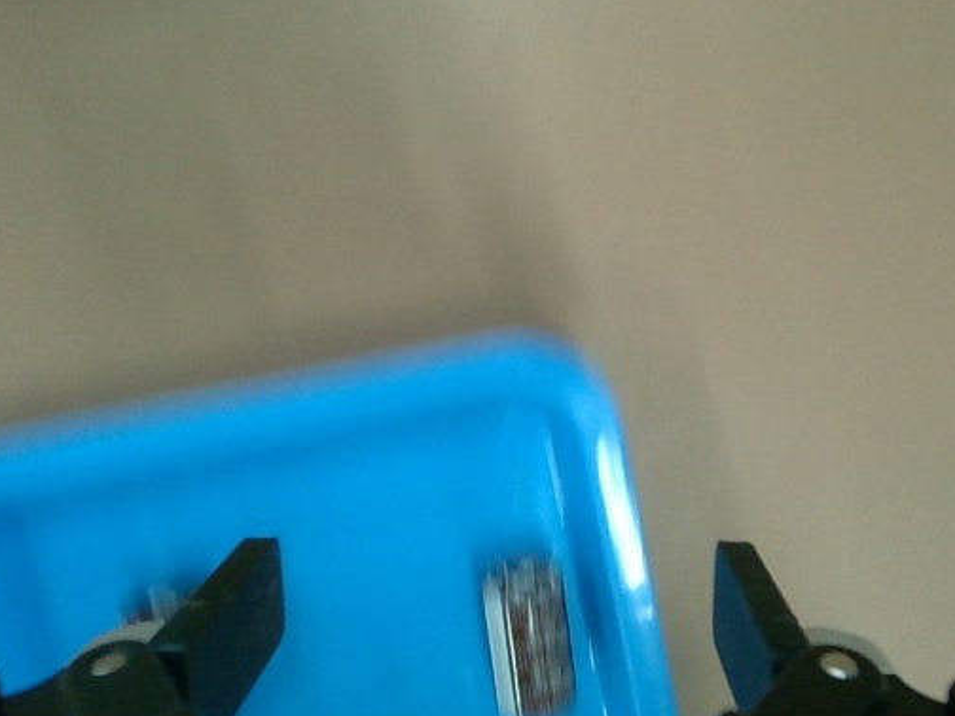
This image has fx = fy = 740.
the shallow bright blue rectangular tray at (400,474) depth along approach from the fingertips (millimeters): 107
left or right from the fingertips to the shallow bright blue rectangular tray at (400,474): left
